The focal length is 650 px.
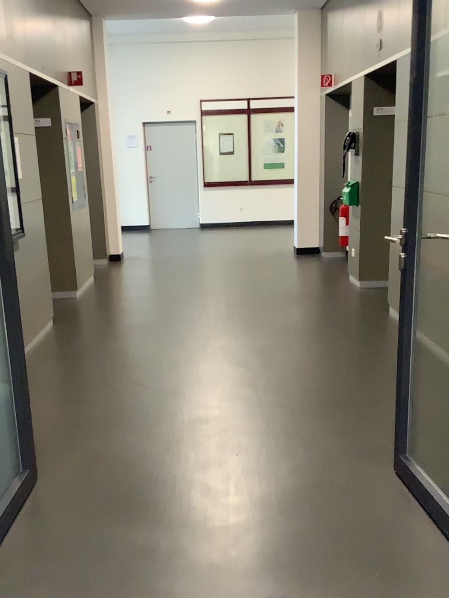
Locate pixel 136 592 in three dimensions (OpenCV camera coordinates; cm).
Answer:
(-29, 97, 212)

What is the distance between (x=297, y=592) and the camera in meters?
2.11

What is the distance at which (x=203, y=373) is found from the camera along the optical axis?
4275 millimetres

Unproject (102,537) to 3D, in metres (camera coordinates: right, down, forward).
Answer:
(-0.46, 0.91, 2.44)

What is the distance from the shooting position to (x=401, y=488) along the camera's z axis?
272 centimetres

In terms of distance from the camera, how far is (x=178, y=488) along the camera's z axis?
280 centimetres

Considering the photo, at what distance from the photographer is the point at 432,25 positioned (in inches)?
151

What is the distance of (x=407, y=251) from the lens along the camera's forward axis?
8.71 ft

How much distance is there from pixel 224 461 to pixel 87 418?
0.94 metres

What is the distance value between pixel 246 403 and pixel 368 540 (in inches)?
57.1

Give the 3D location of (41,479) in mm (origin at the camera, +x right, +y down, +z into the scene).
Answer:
(-826, 817, 2902)

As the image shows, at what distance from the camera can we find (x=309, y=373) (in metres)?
4.22

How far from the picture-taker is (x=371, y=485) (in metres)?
2.77

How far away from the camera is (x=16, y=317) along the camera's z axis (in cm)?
276
